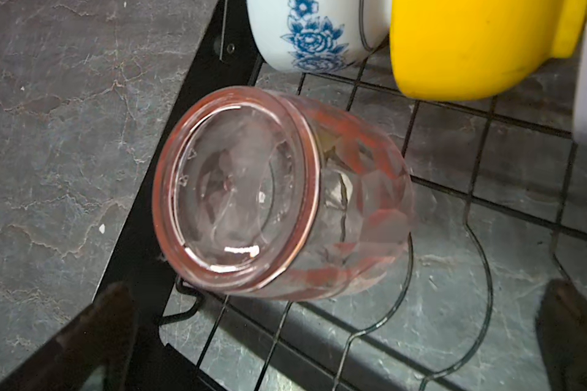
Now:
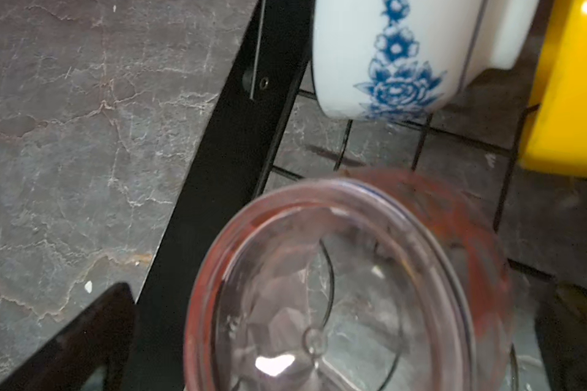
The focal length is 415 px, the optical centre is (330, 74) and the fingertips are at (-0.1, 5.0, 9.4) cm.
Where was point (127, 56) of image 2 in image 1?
[135, 43]
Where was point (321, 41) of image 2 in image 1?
[252, 4]
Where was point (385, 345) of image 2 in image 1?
[279, 193]
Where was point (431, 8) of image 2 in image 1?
out of view
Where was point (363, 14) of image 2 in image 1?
out of view
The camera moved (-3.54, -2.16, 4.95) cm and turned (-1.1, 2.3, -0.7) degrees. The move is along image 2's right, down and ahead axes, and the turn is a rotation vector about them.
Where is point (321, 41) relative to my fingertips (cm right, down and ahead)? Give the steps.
In image 1: (252, 4)
Lens distortion: small
Corrected for the turn = (252, 4) rotated by (1.1, -2.3, 0.7) degrees = (235, -6)
Disparity in x = 235 - 321 = -86 px
Pixels from centre = 235 - 330 = -95 px
Depth = (focal length * move right - pixels from centre * move ahead) / disparity = (415 * (-3.54) - (-95) * 4.95) / (-86) = (-1469.1 - (-470.25)) / (-86) = -998.85 / (-86) = 11.6 cm
Right of the camera = (x - centre x) * depth / focal length = (321 - 330) * 11.6 / 415 = -0.3 cm
Down from the camera = (y - centre y) * depth / focal length = (41 - 74) * 11.6 / 415 = -0.9 cm
Offset = (right, down, depth) - fingertips = (-0.3, -0.9, 11.6) - (-0.1, 5.0, 9.4) = (-0.2, -5.9, 2.2) cm
Between the fingers? no
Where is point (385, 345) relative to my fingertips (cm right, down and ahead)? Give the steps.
In image 1: (279, 193)
Lens distortion: small
Corrected for the turn = (279, 193) rotated by (1.1, -2.3, 0.7) degrees = (261, 184)
Disparity in y = 184 - 345 = -161 px
Pixels from centre = 184 - 74 = 110 px
Depth = (focal length * move down - pixels from centre * move ahead) / disparity = (415 * (-2.16) - 110 * 4.95) / (-161) = (-896.4 - 544.5) / (-161) = -1440.9 / (-161) = 8.9 cm
Right of the camera ≈ 1.2 cm
Down from the camera ≈ 5.5 cm
Offset = (right, down, depth) - fingertips = (1.2, 5.5, 8.9) - (-0.1, 5.0, 9.4) = (1.3, 0.5, -0.5) cm
Between the fingers? yes
